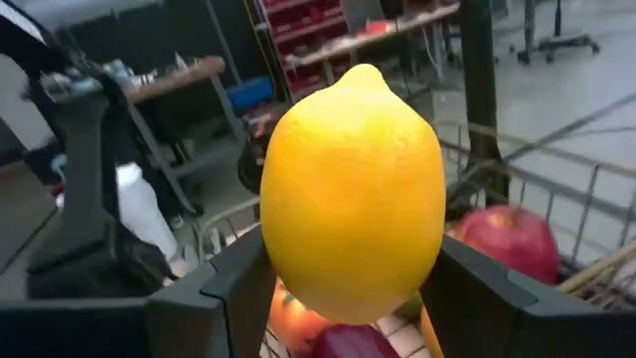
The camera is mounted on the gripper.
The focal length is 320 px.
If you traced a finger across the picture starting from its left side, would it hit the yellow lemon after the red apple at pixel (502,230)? no
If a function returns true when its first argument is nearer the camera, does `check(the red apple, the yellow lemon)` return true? no
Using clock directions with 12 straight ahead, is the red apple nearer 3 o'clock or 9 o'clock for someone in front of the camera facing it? 9 o'clock
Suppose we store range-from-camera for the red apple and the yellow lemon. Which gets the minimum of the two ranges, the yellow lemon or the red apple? the yellow lemon
